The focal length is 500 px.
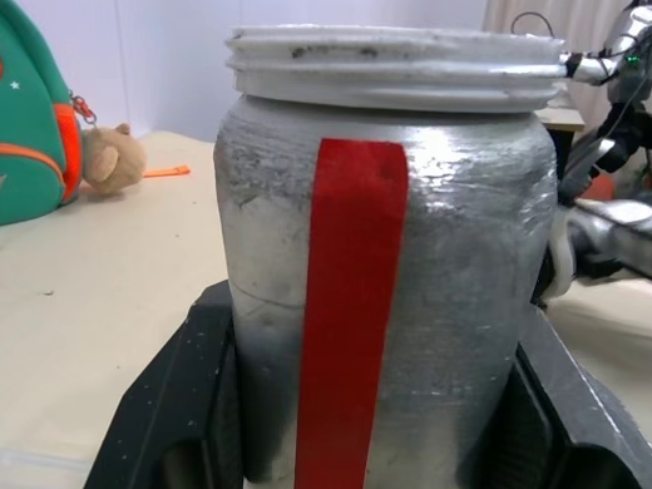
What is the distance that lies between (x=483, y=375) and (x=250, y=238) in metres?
0.035

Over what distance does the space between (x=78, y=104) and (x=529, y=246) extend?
0.656 metres

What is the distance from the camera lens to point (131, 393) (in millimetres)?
62

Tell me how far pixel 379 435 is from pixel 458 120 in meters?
0.041

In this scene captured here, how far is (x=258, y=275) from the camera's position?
62mm

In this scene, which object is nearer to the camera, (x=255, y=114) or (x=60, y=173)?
(x=255, y=114)

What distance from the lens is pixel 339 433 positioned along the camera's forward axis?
63mm

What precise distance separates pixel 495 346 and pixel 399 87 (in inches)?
1.36

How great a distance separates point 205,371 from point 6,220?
1.924 ft

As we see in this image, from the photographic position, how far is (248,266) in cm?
6.3

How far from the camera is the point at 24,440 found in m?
0.271

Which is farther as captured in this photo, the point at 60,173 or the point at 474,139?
the point at 60,173

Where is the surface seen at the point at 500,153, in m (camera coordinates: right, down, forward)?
(0.021, -0.011, 0.059)

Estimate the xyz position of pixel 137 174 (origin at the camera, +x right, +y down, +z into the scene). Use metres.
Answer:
(-0.242, -0.090, 0.627)

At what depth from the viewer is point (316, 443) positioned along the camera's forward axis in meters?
0.064

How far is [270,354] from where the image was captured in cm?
6.4

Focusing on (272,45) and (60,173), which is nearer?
(272,45)

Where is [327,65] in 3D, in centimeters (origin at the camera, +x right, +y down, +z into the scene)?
(0.0, -2.0, 5.7)

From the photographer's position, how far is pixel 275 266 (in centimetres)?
6.0

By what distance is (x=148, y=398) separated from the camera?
0.200 ft
